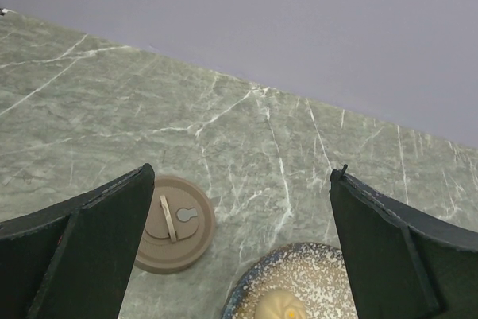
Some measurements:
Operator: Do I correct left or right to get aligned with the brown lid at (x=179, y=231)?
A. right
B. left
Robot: B
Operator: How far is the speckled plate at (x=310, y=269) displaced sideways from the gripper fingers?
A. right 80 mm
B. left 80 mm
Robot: A
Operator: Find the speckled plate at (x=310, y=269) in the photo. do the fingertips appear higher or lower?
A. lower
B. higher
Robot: B
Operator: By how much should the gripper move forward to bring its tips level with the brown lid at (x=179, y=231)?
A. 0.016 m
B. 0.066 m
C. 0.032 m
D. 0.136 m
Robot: B
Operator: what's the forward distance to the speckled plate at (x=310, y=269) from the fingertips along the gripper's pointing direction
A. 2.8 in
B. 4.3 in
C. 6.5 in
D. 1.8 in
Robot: D
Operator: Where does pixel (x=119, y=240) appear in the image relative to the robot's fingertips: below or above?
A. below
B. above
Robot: A
